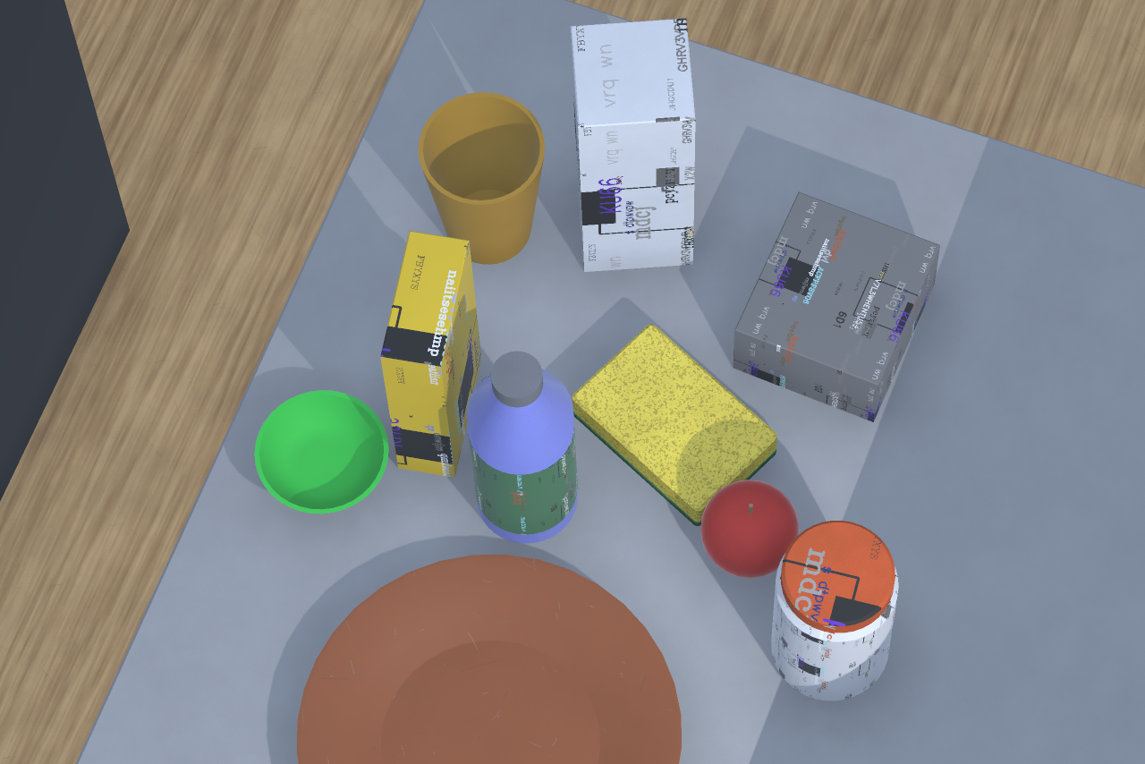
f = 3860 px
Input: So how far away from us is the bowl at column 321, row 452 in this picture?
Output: approximately 2.41 metres
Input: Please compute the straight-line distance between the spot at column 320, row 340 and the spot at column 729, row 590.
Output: approximately 0.31 metres
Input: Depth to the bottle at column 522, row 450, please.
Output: approximately 2.26 metres
